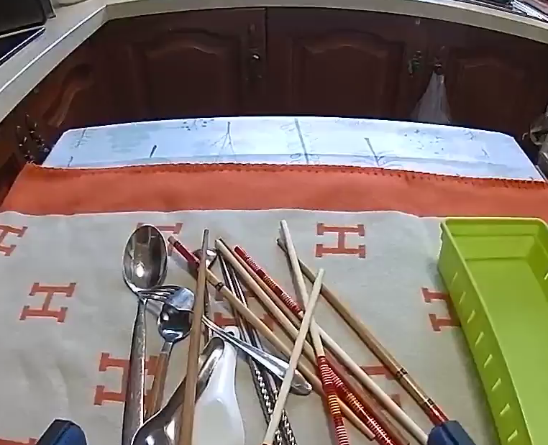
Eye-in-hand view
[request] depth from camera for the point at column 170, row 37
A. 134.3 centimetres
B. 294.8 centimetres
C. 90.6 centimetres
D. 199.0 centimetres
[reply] C
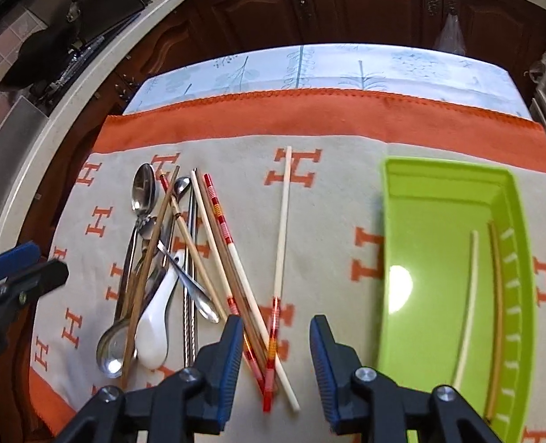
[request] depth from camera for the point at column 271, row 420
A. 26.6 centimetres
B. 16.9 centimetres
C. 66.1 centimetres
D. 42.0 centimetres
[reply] B
